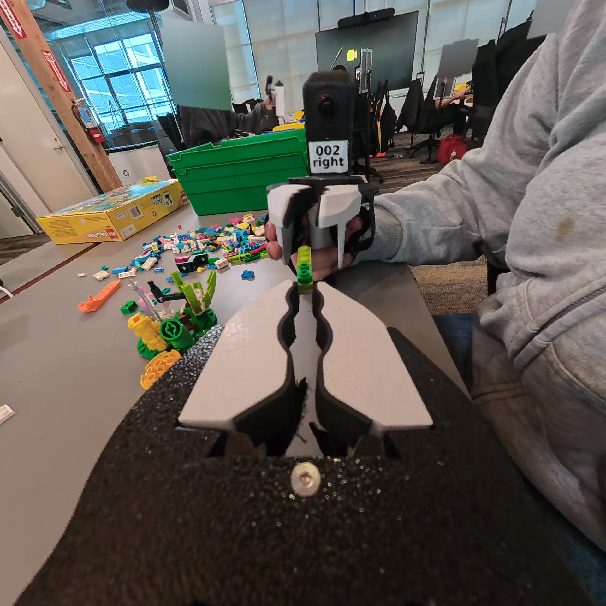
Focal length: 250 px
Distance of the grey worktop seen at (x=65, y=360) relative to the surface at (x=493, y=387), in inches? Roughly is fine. 17 inches
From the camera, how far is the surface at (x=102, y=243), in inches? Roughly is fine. 21 inches
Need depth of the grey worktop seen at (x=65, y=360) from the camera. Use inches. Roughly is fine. 10 inches
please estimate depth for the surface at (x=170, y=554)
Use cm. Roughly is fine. 4 centimetres
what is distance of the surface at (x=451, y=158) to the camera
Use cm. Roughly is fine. 333 centimetres
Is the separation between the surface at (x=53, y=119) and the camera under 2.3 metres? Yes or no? No
